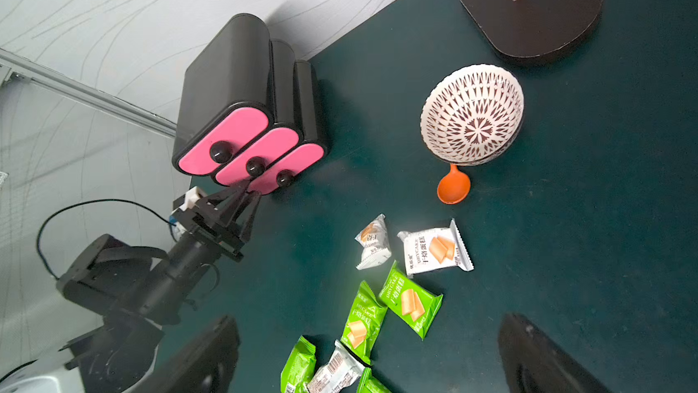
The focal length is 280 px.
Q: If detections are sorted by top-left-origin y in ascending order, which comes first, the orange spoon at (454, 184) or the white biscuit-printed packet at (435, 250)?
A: the orange spoon
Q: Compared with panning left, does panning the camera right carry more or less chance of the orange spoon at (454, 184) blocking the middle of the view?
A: more
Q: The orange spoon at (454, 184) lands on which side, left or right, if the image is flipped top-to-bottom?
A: right
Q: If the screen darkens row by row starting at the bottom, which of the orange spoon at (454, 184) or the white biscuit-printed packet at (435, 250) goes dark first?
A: the white biscuit-printed packet
